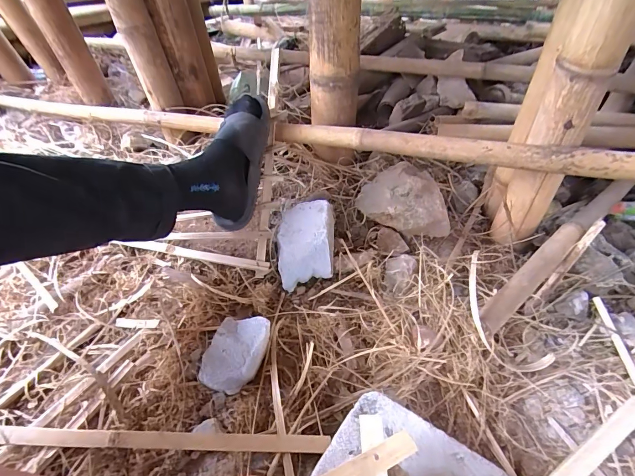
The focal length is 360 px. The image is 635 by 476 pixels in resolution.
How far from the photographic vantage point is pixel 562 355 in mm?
576

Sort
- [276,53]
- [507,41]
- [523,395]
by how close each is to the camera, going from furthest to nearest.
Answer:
1. [507,41]
2. [276,53]
3. [523,395]

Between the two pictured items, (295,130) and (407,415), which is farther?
(295,130)

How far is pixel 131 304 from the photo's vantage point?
1.985 ft

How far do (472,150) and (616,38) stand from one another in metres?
0.23

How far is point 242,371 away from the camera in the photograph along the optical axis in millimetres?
494

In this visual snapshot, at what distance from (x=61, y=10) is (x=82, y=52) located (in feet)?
0.38

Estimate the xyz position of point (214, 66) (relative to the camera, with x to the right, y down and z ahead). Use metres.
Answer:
(-0.355, -0.591, 1.230)

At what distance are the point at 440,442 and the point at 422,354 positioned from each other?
153mm

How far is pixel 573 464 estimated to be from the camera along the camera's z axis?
341mm

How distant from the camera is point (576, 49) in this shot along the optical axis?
1.700 ft

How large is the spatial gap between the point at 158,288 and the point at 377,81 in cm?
103.9

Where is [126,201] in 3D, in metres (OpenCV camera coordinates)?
(-0.276, -0.053, 0.515)

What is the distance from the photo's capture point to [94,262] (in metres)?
0.68

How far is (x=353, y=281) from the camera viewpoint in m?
0.68

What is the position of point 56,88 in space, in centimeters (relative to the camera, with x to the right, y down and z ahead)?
(-101.2, -58.0, 138.3)

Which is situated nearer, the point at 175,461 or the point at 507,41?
the point at 175,461

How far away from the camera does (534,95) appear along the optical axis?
0.64 m

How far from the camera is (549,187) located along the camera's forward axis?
0.65 meters

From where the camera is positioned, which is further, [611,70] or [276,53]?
[276,53]

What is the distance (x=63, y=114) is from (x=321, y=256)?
3.373 ft

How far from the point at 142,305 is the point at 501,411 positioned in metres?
0.58

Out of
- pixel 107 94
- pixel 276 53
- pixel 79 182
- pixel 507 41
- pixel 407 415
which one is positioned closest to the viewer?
pixel 407 415
